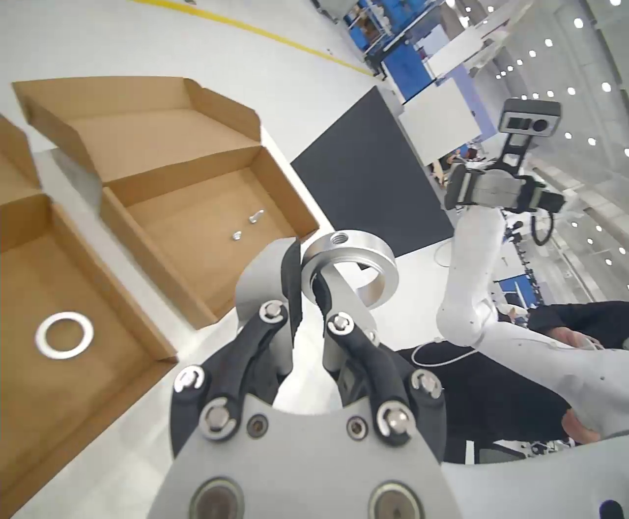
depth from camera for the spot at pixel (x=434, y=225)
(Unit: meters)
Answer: 1.073 meters.
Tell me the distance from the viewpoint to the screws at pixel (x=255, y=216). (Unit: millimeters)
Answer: 471 millimeters.
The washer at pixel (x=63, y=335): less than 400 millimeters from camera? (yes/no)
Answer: Yes.
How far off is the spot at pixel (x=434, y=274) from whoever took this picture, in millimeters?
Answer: 3549 millimeters.
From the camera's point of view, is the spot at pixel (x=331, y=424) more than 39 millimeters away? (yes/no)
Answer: Yes.
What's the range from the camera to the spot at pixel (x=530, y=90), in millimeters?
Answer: 5061 millimeters.
